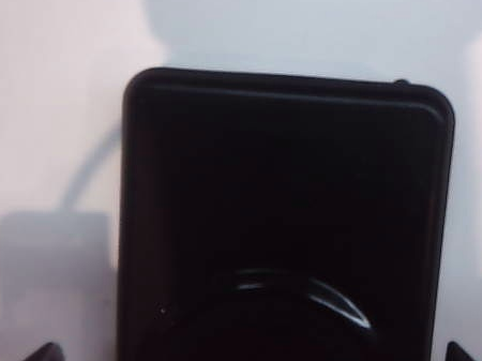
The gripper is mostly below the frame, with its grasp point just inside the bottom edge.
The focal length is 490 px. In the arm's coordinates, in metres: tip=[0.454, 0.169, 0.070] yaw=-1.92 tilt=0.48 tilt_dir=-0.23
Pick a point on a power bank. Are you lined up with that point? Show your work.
Power bank: pixel (286, 251)
Going straight down, the gripper lands at: (251, 352)
Gap right in the image ~ 0.006 m
Gap up in the image ~ 0.019 m
Image right, in the arm's axes = (cos(yaw), sin(yaw)) = (cos(-1.92), sin(-1.92)) = (-0.342, -0.940)
Image up, in the arm's axes = (-sin(yaw), cos(yaw)) = (0.940, -0.342)
Move = gap right * image right + gap up * image up = 0.006 * (-0.342, -0.940) + 0.019 * (0.940, -0.342) = (0.016, -0.012) m
New position = tip + move = (0.454, 0.169) + (0.016, -0.012) = (0.470, 0.157) m
Length of the move = sqrt(0.016**2 + (-0.012)**2) = 0.02000 m
Lined up (within 0.02 m)? 0.02000 >= 0.02, so no
